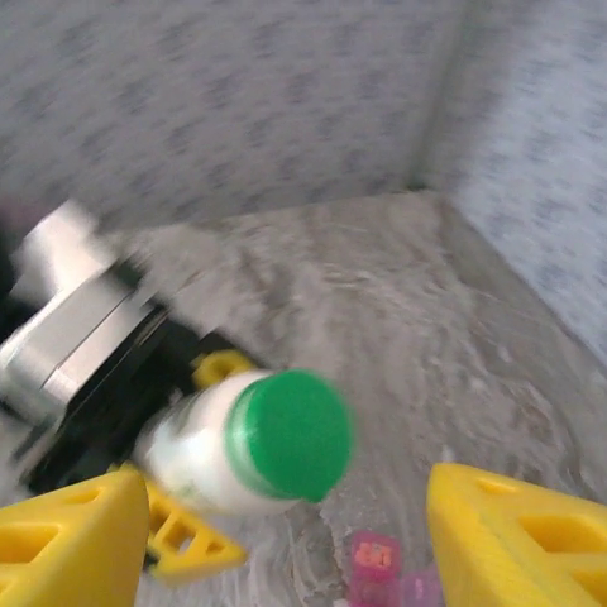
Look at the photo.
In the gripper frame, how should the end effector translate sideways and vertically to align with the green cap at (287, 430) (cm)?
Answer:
right 0.1, down 2.5
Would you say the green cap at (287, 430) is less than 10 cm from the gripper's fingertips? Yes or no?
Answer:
Yes
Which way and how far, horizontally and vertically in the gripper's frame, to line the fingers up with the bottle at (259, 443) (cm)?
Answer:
left 0.7, down 2.5
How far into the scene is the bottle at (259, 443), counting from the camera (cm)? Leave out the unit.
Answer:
14.2
